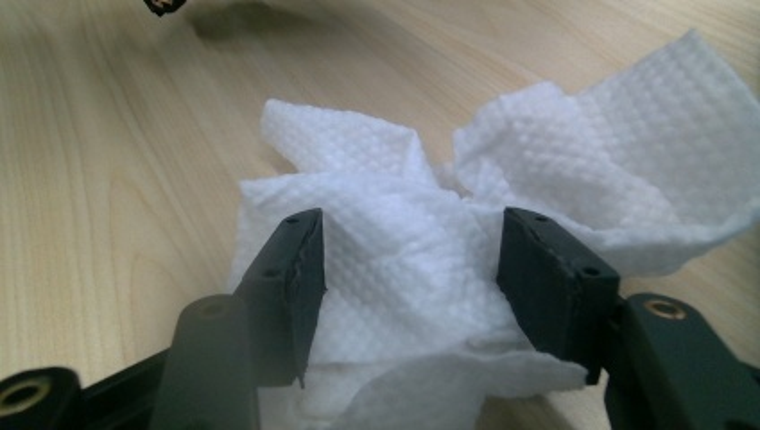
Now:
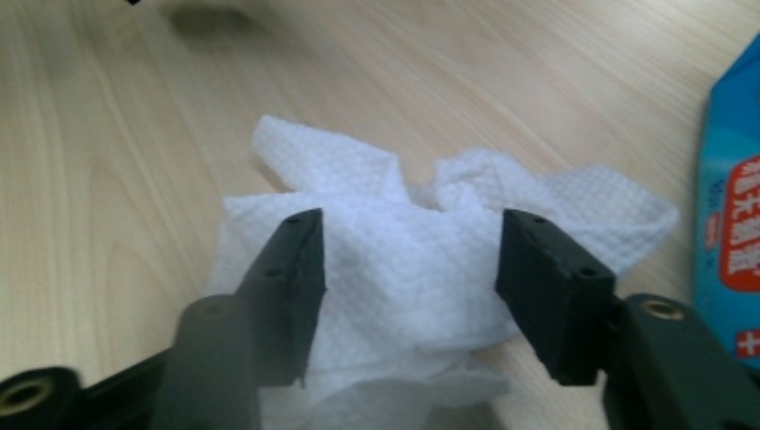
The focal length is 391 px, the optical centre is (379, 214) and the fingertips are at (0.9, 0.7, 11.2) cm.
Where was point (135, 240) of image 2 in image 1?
[156, 249]
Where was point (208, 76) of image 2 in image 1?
[218, 75]
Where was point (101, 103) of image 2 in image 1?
[116, 114]
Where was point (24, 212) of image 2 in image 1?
[46, 229]
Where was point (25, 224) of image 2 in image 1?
[48, 241]
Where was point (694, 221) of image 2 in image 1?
out of view
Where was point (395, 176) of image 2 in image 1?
[417, 155]
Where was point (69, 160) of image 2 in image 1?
[87, 174]
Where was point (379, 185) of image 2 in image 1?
[400, 165]
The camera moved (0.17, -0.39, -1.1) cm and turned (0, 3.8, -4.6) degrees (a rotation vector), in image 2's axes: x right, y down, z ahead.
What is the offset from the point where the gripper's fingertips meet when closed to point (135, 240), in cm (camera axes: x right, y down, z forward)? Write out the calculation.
Same point in image 1: (156, 249)
Lens distortion: small
Without the rotation = (156, 249) rotated by (0, -3.8, 4.6) degrees = (118, 231)
Disparity in x = 118 - 135 = -17 px
Pixels from centre = 118 - 379 = -261 px
Depth = (focal length × move right - pixels from centre × move ahead) / disparity = (391 × 0.17 - (-261) × (-1.1)) / (-17) = (66.47 - 287.1) / (-17) = -220.63 / (-17) = 13.0 cm
Right of the camera = (x - centre x) × depth / focal length = (135 - 379) × 13.0 / 391 = -8.1 cm
Down from the camera = (y - centre y) × depth / focal length = (240 - 214) × 13.0 / 391 = 0.9 cm
From the fingertips = (right, down, depth) - fingertips = (-8.1, 0.9, 13.0) - (0.9, 0.7, 11.2) = (-9.0, 0.2, 1.8) cm
If I closed now, would that point be between the fingertips? no
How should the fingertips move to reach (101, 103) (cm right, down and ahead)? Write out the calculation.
Same point in image 1: (116, 114)
Lens distortion: small
Without the rotation = (116, 114) rotated by (0, -3.8, 4.6) degrees = (86, 86)
Disparity in y = 86 - 103 = -17 px
Pixels from centre = 86 - 214 = -128 px
Depth = (focal length × move down - pixels from centre × move ahead) / disparity = (391 × (-0.39) - (-128) × (-1.1)) / (-17) = (-152.49 - 140.8) / (-17) = -293.29 / (-17) = 17.3 cm
Right of the camera ≈ -12.5 cm
Down from the camera ≈ -5.0 cm
From the fingertips = (right, down, depth) - fingertips = (-12.5, -5.0, 17.3) - (0.9, 0.7, 11.2) = (-13.4, -5.7, 6.1) cm
If I closed now, would that point be between the fingertips? no
